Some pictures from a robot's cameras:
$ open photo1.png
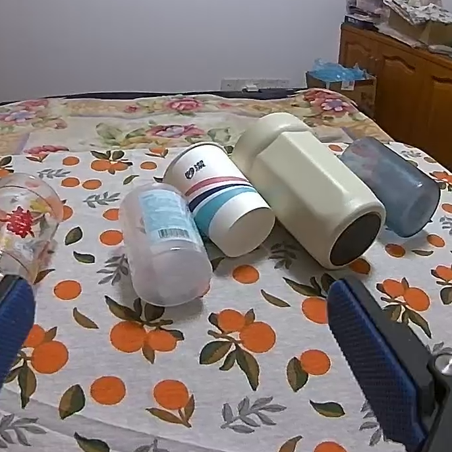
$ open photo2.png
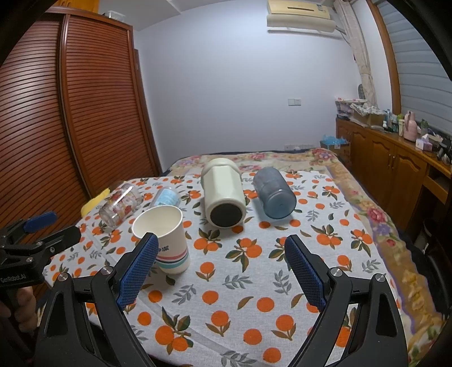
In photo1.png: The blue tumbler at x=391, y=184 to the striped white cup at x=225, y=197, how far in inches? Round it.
6 inches.

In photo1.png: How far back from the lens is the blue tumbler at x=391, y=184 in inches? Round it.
13 inches.

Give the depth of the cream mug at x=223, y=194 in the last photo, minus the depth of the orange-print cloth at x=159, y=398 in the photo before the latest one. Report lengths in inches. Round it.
3 inches.

